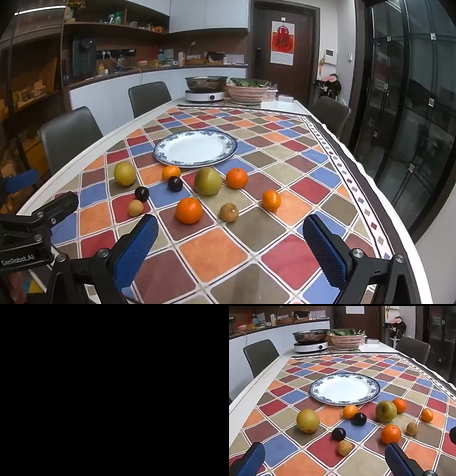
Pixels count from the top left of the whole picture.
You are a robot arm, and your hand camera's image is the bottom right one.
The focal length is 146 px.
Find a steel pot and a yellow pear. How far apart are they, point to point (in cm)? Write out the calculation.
Steel pot: pixel (311, 341), depth ≈ 94.0 cm
Yellow pear: pixel (308, 421), depth ≈ 28.6 cm
Offset in the image plane ≈ 46.3 cm
Depth offset = 94.0 - 28.6 = 65.4 cm
Straight-line distance = √(offset in the image plane² + depth offset²) = √(46.3² + 65.4²) = 80.1 cm
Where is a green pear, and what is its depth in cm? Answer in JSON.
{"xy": [385, 411], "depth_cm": 29.2}
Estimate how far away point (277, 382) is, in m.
0.567
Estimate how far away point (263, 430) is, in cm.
32.3
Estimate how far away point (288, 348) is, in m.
2.078
